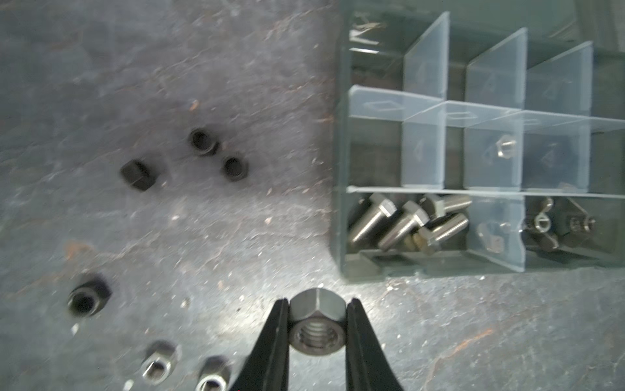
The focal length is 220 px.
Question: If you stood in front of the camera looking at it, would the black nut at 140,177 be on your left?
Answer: no

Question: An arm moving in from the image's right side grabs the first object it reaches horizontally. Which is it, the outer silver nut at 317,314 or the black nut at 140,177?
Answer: the outer silver nut

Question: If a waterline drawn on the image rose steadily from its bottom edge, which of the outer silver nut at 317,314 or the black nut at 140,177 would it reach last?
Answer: the black nut

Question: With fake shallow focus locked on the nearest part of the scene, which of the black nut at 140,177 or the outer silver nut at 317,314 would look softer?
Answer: the black nut

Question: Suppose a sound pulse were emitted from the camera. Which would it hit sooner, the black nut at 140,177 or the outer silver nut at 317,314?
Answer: the outer silver nut

